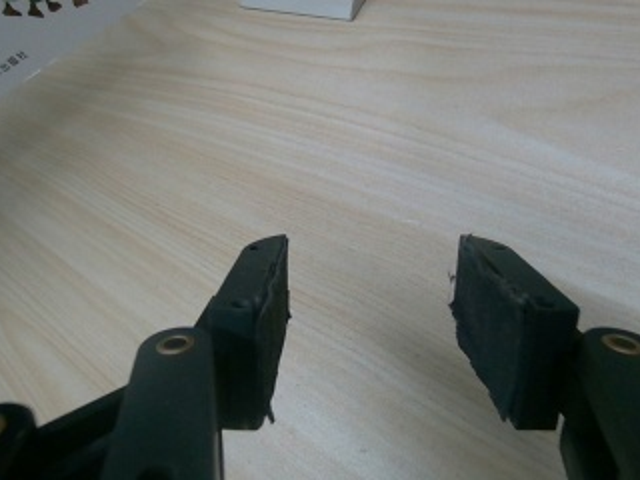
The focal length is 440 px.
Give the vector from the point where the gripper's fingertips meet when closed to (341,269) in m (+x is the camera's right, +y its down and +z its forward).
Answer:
(-0.005, 0.004, 0.051)

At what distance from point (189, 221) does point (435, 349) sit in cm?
12.4

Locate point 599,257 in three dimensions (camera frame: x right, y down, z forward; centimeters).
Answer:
(8.6, 0.5, 13.1)

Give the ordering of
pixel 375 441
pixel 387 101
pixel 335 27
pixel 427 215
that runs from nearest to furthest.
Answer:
1. pixel 375 441
2. pixel 427 215
3. pixel 387 101
4. pixel 335 27

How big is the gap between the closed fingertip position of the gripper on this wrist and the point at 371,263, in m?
0.048

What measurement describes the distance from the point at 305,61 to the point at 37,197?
0.573 ft

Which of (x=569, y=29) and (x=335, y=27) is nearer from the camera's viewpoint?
(x=569, y=29)

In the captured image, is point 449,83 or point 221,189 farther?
point 221,189

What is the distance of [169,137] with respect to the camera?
230 mm

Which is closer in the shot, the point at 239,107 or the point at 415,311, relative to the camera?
the point at 415,311

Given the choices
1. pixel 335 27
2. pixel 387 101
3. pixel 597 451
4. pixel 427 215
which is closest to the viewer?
pixel 597 451

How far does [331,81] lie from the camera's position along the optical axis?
0.659 feet

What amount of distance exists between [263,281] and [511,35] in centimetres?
15.6

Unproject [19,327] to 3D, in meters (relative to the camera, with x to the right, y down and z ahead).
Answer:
(-0.150, 0.043, 0.220)

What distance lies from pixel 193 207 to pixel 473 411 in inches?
5.74

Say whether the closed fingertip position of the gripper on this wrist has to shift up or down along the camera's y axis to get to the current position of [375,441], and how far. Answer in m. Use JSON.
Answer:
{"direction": "down", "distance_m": 0.057}

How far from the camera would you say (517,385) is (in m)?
0.072

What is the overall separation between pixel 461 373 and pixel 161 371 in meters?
0.099

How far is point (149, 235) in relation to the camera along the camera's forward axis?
209mm

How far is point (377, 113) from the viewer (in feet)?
0.603

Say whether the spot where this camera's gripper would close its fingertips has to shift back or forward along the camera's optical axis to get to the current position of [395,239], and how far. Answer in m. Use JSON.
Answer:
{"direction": "forward", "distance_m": 0.047}

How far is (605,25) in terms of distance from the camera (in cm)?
15.8

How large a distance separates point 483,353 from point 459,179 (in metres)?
0.088

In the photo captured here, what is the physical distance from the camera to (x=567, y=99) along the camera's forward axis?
0.153 m

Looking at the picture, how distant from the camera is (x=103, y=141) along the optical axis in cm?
25.2

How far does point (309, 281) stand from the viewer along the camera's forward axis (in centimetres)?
16.7

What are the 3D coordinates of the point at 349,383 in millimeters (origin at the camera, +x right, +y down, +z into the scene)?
(10, 48, 146)
